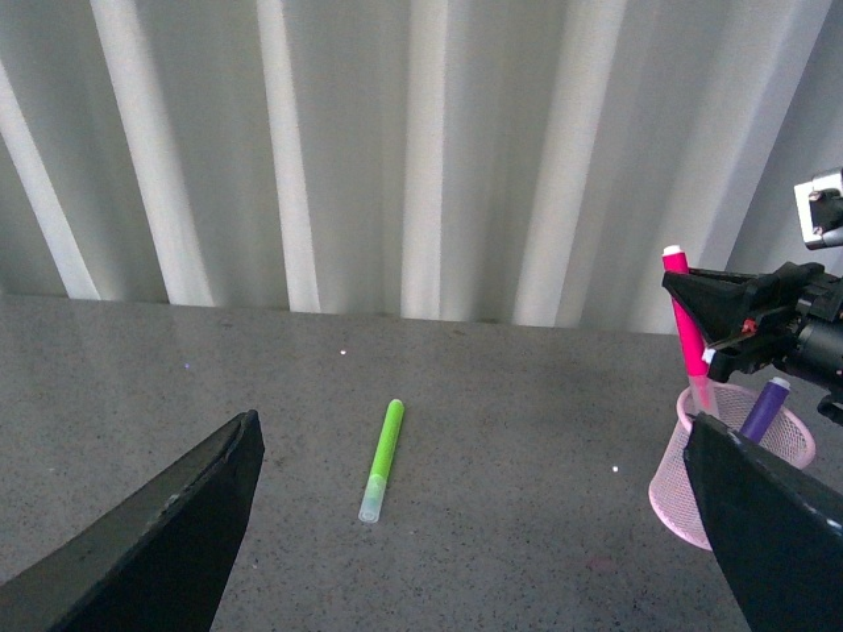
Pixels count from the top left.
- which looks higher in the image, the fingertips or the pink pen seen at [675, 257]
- The pink pen seen at [675, 257]
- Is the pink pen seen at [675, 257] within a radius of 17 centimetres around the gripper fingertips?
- No
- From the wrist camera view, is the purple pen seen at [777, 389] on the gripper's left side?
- No
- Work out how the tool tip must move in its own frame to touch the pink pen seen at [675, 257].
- Right 14.8 centimetres, down 5.7 centimetres, forward 22.3 centimetres
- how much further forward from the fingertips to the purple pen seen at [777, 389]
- 22.3 centimetres
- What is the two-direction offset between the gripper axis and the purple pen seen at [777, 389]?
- Right 24.8 centimetres, down 15.9 centimetres
